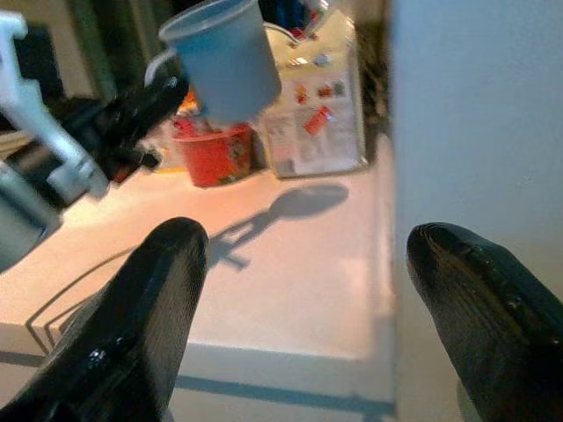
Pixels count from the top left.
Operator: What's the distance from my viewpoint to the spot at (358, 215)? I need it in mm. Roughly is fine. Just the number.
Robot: 375
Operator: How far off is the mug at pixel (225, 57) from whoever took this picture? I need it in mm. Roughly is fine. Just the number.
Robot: 267
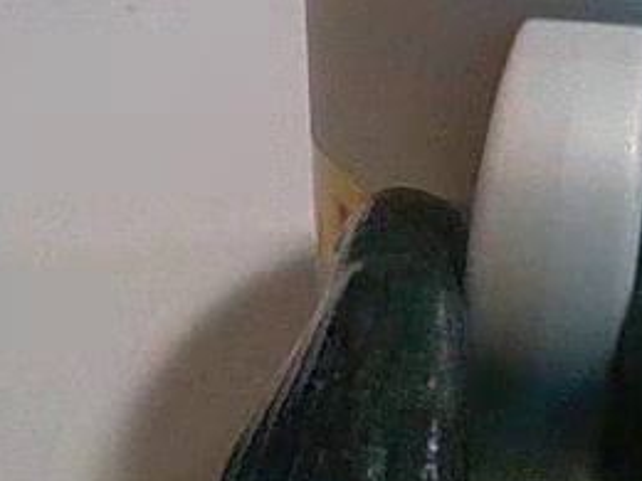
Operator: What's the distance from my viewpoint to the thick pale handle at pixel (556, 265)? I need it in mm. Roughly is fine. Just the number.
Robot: 70
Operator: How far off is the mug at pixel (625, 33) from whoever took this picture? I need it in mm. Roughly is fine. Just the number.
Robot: 86
